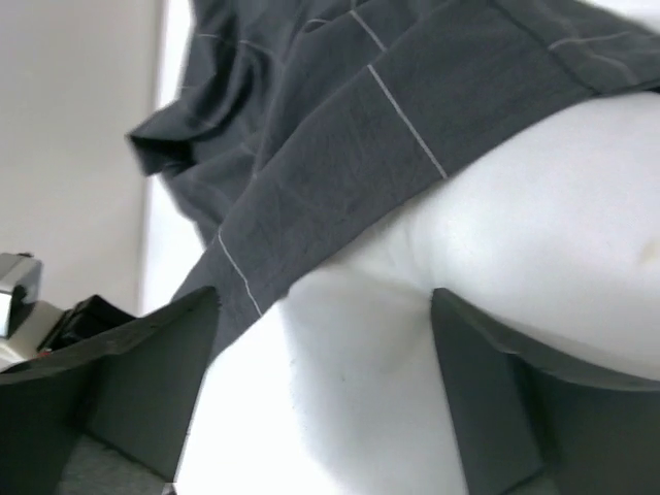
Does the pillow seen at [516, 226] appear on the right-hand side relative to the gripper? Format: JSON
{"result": true}

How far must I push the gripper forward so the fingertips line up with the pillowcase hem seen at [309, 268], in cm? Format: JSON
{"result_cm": 1.3}

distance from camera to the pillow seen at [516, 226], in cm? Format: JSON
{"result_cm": 12.4}

